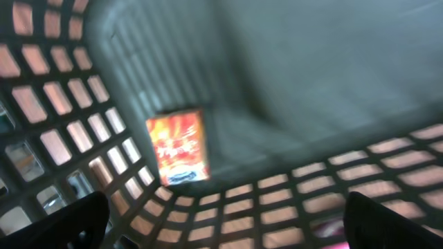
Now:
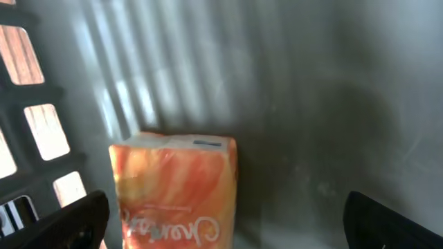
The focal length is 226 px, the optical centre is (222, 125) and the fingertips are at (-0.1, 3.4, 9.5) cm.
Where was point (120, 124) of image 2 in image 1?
[144, 114]
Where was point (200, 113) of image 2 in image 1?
[182, 101]
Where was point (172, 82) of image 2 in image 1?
[167, 89]
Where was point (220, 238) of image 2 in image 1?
[200, 149]
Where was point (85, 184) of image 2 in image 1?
[134, 144]
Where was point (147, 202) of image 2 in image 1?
[167, 139]
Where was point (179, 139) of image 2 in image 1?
[175, 112]
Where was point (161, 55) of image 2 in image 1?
[159, 77]
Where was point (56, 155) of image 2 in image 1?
[120, 131]
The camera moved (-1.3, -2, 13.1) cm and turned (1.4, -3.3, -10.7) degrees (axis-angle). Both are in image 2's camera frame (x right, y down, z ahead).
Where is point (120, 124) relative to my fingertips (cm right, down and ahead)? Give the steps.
In image 1: (144, 114)
Lens distortion: small
Corrected for the turn = (144, 114) rotated by (-1.4, 3.3, 10.7) degrees = (161, 107)
Shift in x = 161 - 120 = 41 px
Pixels from centre = 161 - 222 = -61 px
Depth = (focal length * move right - pixels from centre * move ahead) / shift = (226 * (-1.3) - (-61) * 13.1) / 41 = (-293.8 - (-799.1)) / 41 = 505.3 / 41 = 12.3 cm
Right of the camera = (x - centre x) * depth / focal length = (120 - 222) * 12.3 / 226 = -5.6 cm
Down from the camera = (y - centre y) * depth / focal length = (124 - 125) * 12.3 / 226 = -0.1 cm
Offset = (right, down, depth) - fingertips = (-5.6, -0.1, 12.3) - (-0.1, 3.4, 9.5) = (-5.5, -3.5, 2.8) cm
Between the fingers? no
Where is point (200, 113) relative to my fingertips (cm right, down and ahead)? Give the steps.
In image 1: (182, 101)
Lens distortion: small, but the shift is too small to rely on once the turn is undone
Depth by eye ≈ 10.9 cm
Right of the camera = (x - centre x) * depth / focal length = (200 - 222) * 10.9 / 226 = -1.1 cm
Down from the camera = (y - centre y) * depth / focal length = (113 - 125) * 10.9 / 226 = -0.6 cm
Offset = (right, down, depth) - fingertips = (-1.1, -0.6, 10.9) - (-0.1, 3.4, 9.5) = (-1.0, -4.0, 1.4) cm
Between the fingers? no
